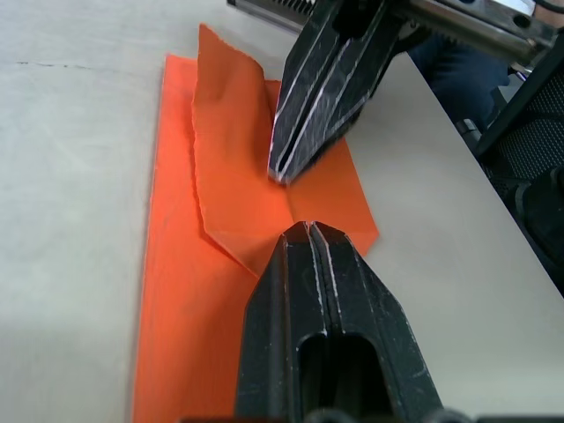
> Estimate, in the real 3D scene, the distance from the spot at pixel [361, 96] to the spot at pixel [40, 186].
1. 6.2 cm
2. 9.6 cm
2.
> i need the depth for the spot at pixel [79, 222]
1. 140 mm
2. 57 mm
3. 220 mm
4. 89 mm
4.
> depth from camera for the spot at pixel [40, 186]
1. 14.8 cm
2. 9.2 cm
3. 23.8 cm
2.
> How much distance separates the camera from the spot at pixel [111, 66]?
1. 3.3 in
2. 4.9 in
2.
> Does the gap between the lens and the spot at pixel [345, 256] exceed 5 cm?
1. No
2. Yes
2.
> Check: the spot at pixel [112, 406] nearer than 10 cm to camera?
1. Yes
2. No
1.
